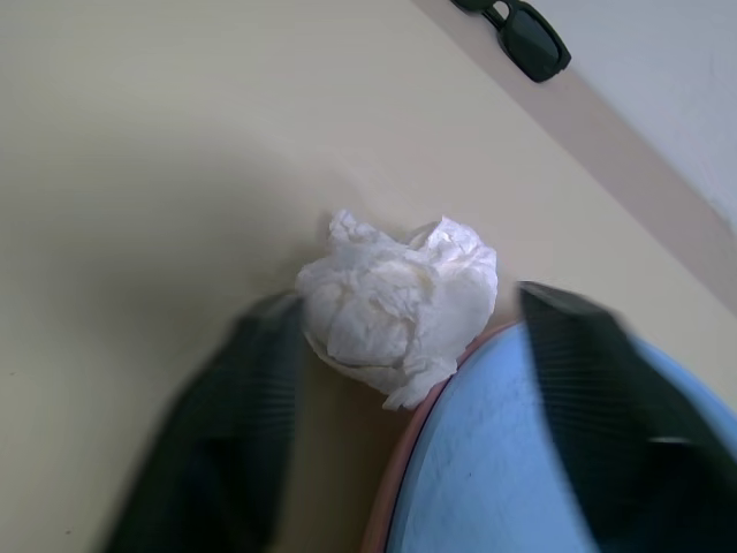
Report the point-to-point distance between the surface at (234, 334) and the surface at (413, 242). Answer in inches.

2.4 in

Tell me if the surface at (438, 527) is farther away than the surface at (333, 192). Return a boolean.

false

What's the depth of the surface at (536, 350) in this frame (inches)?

3.7 in

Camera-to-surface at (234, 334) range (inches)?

3.2 in

